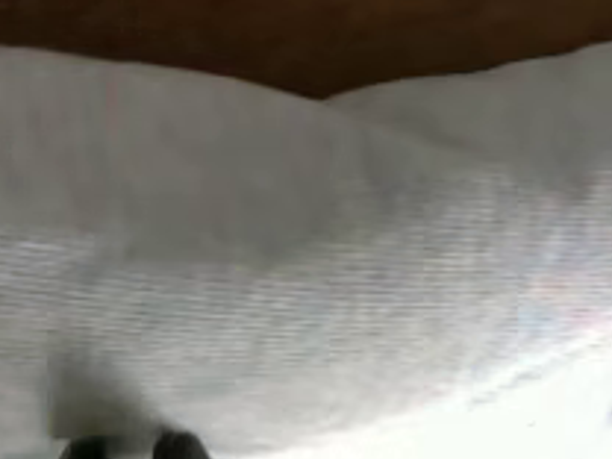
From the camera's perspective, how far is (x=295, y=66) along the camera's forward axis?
0.353 feet

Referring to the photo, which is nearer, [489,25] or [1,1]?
[1,1]

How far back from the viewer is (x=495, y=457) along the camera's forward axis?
12.8cm

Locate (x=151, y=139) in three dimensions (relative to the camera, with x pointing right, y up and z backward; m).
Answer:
(-0.014, 0.008, -0.084)

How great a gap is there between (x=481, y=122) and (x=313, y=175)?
0.02 meters

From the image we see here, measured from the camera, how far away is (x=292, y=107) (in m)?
0.09

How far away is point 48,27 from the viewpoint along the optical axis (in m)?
0.09

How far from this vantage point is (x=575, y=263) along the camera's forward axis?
10.1cm

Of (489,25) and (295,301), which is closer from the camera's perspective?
(295,301)

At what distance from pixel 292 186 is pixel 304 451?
34mm

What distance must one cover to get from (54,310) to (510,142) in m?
0.05

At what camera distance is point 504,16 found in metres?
0.11

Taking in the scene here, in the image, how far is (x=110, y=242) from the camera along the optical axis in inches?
3.20

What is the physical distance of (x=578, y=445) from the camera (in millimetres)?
132

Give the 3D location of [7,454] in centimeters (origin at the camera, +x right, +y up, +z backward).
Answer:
(-2.9, -2.2, -9.1)

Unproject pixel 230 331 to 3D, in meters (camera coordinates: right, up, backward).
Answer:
(-0.007, -0.009, -0.089)

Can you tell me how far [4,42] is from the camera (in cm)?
9.4
